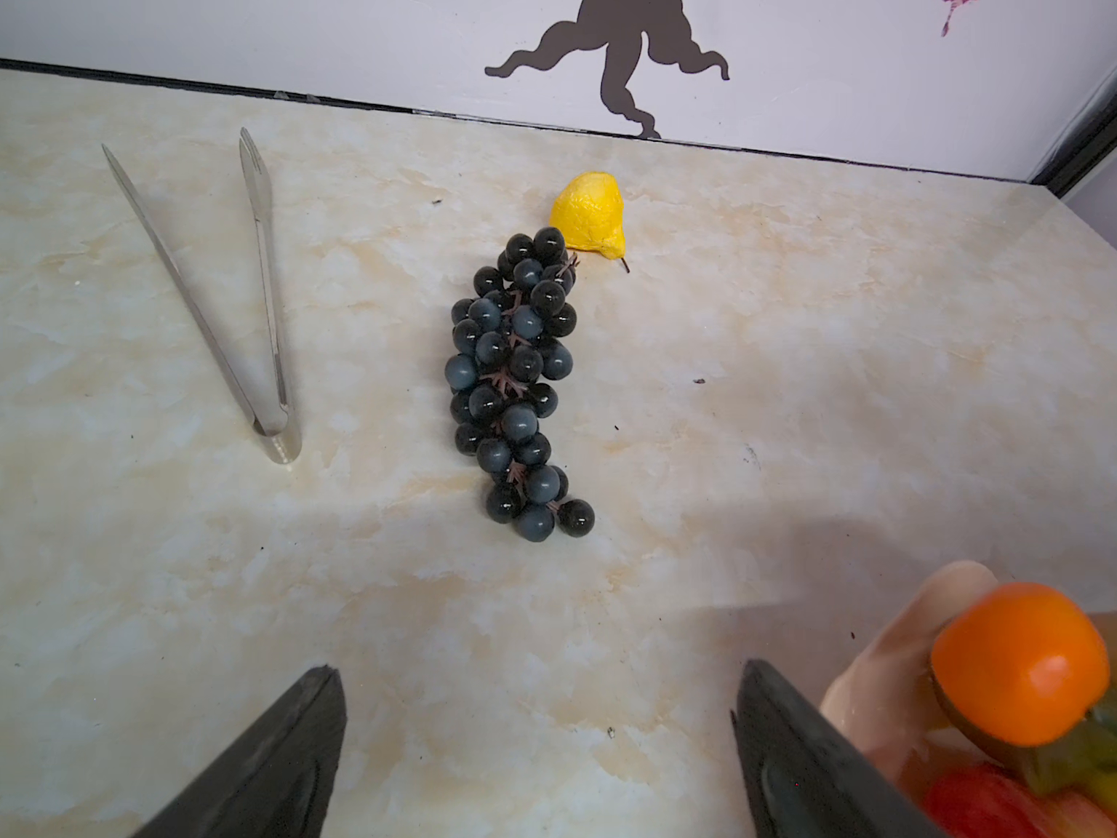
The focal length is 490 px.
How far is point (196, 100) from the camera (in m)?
0.407
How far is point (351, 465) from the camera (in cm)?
25.7
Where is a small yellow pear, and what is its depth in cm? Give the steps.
Position in the image: (587, 212)
Endpoints: (553, 204), (623, 219)
Size in pixels = sqrt((623 - 553)**2 + (219 - 204)**2) = 72 px
True size ~ 5.1 cm
Distance from the camera = focal length * true size / size in pixels = 490 * 5.1 / 72 = 34.7 cm
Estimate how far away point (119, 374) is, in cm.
26.3
